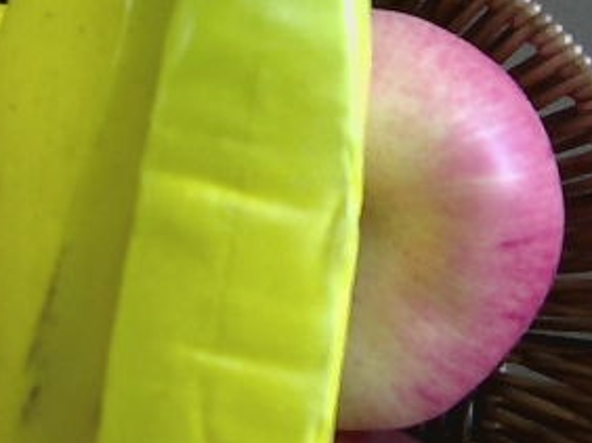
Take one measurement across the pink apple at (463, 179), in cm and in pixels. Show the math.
True size ≈ 6.8 cm
Opposite edges: (442, 413), (475, 49)
Size in pixels = √((475 - 442)² + (413 - 49)²) = 365 px
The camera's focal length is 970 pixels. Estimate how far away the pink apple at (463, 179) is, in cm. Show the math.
Depth = focal length · true size / size in pixels = 970 · 6.8 / 365 = 18.1 cm
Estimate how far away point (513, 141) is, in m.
0.172
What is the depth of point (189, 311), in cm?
13.9
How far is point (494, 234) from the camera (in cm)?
16.7
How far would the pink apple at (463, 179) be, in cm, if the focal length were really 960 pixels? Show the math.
Depth = focal length · true size / size in pixels = 960 · 6.8 / 365 = 17.9 cm
